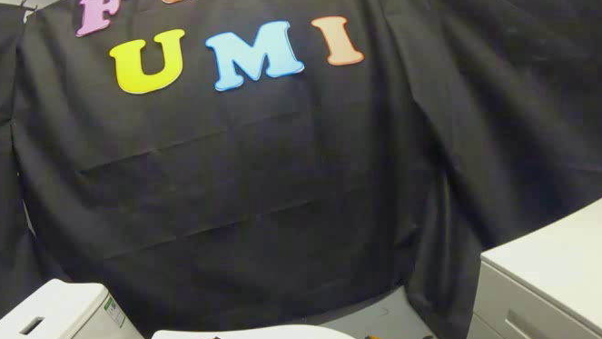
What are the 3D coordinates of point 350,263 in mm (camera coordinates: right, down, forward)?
(217, 455, 1204)

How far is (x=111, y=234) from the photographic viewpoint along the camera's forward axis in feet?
3.191

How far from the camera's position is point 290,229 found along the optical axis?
1.146 meters

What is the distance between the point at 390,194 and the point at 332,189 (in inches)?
10.91

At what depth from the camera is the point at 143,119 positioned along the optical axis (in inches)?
41.60

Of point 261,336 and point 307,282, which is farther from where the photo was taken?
point 307,282

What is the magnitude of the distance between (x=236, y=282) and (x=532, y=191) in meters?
1.158

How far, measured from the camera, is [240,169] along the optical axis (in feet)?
3.688

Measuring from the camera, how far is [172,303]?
3.335 ft

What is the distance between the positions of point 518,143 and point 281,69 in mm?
952

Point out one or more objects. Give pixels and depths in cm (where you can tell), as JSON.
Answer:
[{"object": "grey floor", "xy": [383, 325], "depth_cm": 94.0}, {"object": "white cabinet", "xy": [583, 306]}]

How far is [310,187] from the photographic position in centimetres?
117.6

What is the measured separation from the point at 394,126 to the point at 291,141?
464mm

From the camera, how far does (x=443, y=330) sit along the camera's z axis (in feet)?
2.749

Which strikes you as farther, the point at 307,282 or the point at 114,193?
the point at 307,282

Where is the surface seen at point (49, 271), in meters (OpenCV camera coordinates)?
(-1.002, 0.396, 0.794)

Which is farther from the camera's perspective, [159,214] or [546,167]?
[159,214]

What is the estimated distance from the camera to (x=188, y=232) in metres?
1.059
